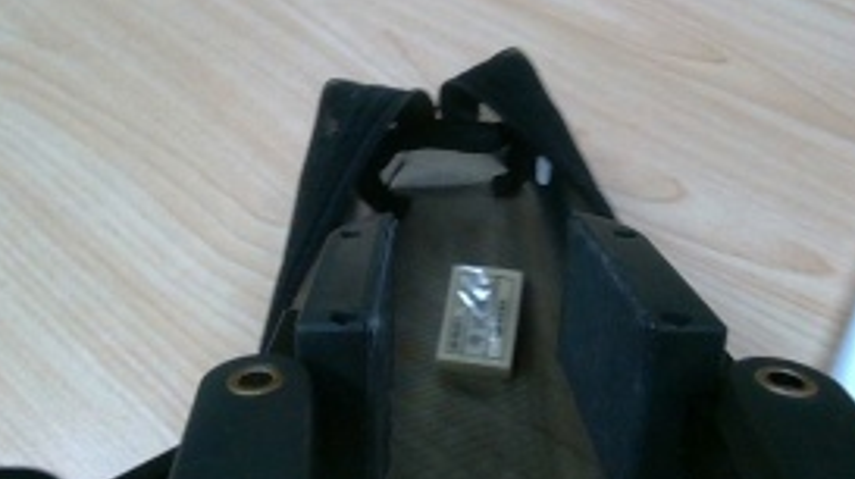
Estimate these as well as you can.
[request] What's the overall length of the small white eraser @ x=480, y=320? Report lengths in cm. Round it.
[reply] ~3 centimetres
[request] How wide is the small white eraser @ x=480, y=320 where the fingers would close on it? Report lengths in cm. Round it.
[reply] ~2 centimetres
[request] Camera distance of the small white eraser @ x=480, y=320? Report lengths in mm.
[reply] ~209 millimetres
